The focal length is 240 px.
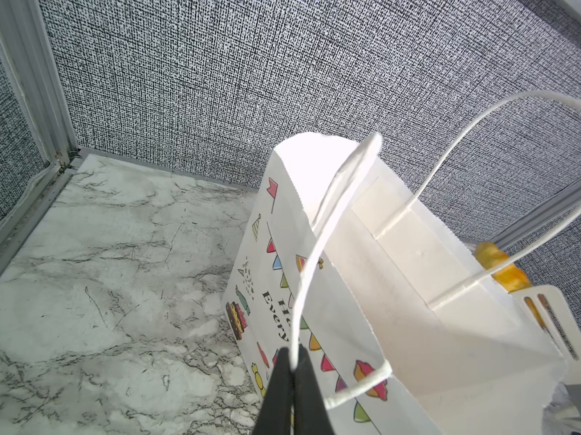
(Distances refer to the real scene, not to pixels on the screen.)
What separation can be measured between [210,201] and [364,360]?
0.42 metres

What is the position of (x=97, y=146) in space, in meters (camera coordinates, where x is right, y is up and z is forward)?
(-0.367, 0.125, 0.457)

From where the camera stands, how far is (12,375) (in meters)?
0.24

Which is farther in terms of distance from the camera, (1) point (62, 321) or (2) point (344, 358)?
(1) point (62, 321)

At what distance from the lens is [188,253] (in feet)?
1.26

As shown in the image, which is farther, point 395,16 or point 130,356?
point 395,16

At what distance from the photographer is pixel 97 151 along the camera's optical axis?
445mm

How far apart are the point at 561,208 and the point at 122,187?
3.481ft

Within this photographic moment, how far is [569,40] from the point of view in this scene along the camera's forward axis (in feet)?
1.34

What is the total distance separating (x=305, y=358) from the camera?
8.1 cm

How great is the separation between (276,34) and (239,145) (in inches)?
7.51

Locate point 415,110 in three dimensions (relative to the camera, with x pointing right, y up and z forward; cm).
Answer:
(24.0, 19.2, 47.1)

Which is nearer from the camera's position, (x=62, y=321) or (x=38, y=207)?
(x=62, y=321)

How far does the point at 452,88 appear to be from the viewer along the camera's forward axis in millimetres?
448

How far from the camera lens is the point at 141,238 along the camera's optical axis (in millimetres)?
371

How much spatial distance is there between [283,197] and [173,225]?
0.32 m

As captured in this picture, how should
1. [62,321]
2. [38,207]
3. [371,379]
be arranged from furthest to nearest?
[38,207] > [62,321] > [371,379]

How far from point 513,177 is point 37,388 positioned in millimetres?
932

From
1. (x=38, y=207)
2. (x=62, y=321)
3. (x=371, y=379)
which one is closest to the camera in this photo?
(x=371, y=379)

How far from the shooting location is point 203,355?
30.9 centimetres

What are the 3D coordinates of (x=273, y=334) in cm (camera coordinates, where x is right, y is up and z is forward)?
(-1.3, -8.7, 19.1)

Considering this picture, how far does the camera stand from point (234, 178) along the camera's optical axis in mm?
538

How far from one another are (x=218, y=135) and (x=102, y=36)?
204 millimetres
